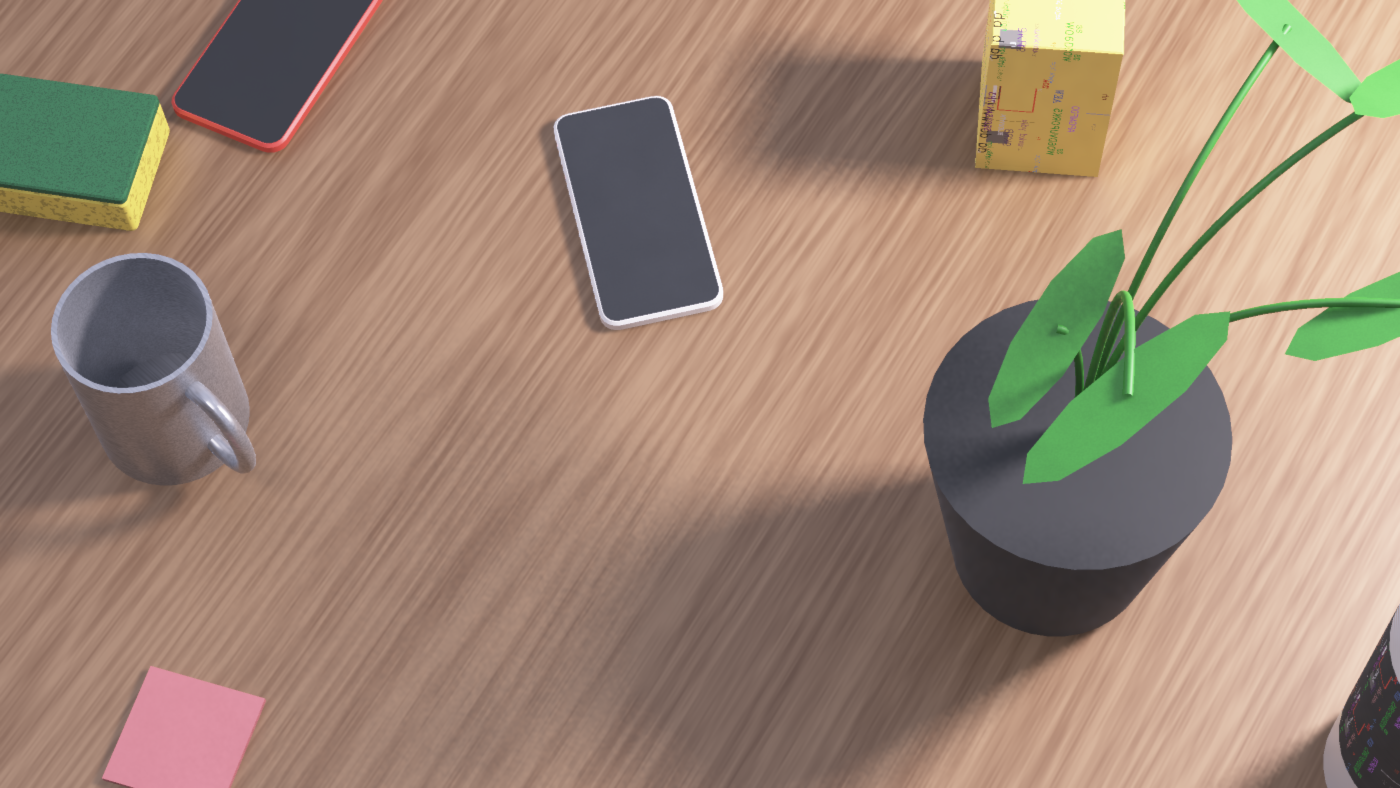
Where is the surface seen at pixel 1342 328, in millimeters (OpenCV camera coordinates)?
(276, -28, 1097)

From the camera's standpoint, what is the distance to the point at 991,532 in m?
1.20

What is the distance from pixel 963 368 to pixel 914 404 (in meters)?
0.14

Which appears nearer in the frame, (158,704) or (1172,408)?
(1172,408)

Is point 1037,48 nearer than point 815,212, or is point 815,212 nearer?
point 1037,48

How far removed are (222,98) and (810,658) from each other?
18.98 inches

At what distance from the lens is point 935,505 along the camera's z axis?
135.3 cm

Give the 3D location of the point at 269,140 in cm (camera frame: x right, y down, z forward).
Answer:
(-24.7, -14.5, 146.3)

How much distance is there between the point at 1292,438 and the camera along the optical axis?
4.485ft

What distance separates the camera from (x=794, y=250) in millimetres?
1430

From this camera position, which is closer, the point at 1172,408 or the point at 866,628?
the point at 1172,408

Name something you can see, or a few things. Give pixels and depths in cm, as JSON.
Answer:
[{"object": "box", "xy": [1048, 84], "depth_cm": 137.4}, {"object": "mug", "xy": [144, 344], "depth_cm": 138.8}]

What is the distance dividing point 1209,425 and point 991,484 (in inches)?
4.33

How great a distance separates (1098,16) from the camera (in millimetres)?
1354

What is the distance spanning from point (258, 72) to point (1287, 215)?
1.954 ft

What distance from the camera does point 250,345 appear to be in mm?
1409

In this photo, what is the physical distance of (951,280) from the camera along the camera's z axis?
4.653 ft

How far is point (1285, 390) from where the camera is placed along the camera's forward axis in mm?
1381
